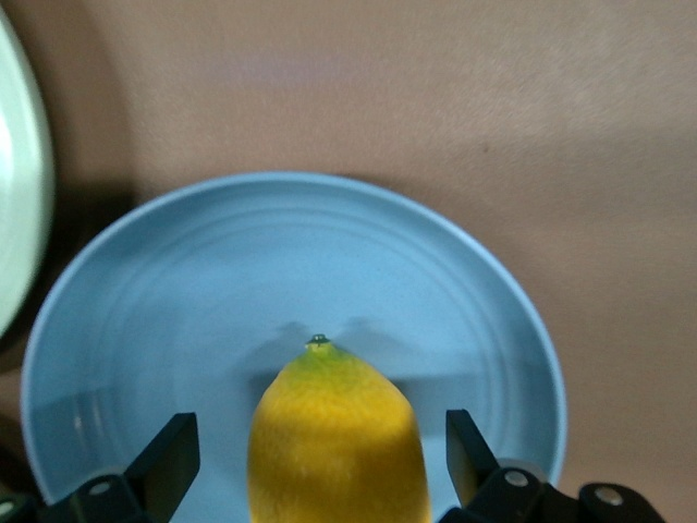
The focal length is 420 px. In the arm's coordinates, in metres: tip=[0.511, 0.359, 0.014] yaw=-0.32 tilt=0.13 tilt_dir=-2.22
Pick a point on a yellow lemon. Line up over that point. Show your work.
Yellow lemon: pixel (335, 437)
Going straight down, the gripper lands at: (323, 416)
Offset right in the image ≈ 0.008 m
Offset up in the image ≈ 0.018 m (measured in the arm's xy plane; from this camera angle, the point appears below the landing spot)
Image right, in the arm's axes = (cos(yaw), sin(yaw)) = (cos(-0.32), sin(-0.32)) = (0.949, -0.315)
Image up, in the arm's axes = (-sin(yaw), cos(yaw)) = (0.315, 0.949)
Move = offset right × image right + offset up × image up = 0.008 × (0.949, -0.315) + 0.018 × (0.315, 0.949) = (0.013, 0.015) m
Goal = tip + move = (0.511, 0.359) + (0.013, 0.015) = (0.524, 0.374) m
Length of the move = √(0.013² + 0.015²) = 0.01985 m
Lined up already (within 0.02 m)? 0.01985 < 0.02, so yes
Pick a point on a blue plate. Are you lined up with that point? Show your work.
Blue plate: pixel (219, 283)
Going straight down, the gripper lands at: (323, 416)
Offset right in the image ≈ -0.038 m
Offset up in the image ≈ 0.052 m
Image right, in the arm's axes = (cos(yaw), sin(yaw)) = (cos(-0.32), sin(-0.32)) = (0.949, -0.315)
Image up, in the arm's axes = (-sin(yaw), cos(yaw)) = (0.315, 0.949)
Move = offset right × image right + offset up × image up = -0.038 × (0.949, -0.315) + 0.052 × (0.315, 0.949) = (-0.020, 0.061) m
Goal = tip + move = (0.511, 0.359) + (-0.020, 0.061) = (0.491, 0.420) m
Length of the move = √((-0.020)² + 0.061²) = 0.064 m
Lined up (within 0.02 m)? 0.064 ≥ 0.02, so no
